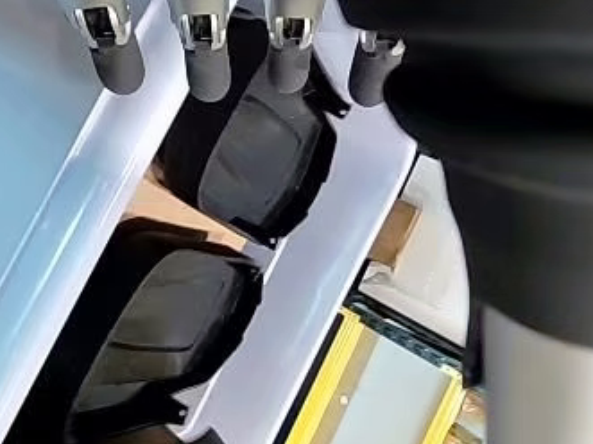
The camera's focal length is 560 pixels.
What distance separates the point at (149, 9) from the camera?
~199 mm
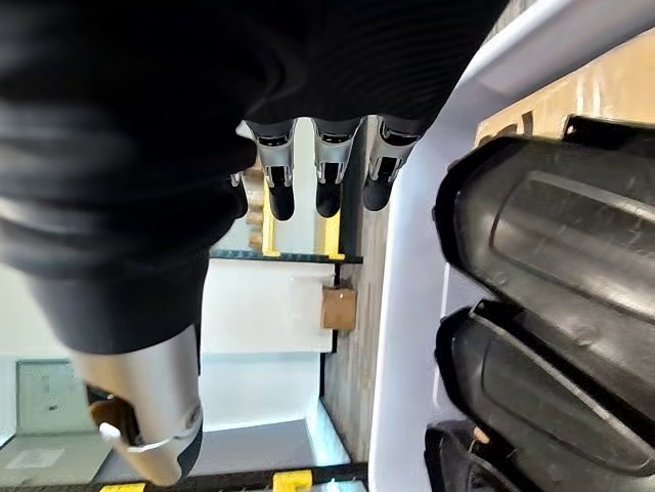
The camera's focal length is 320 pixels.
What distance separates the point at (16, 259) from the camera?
~51 mm
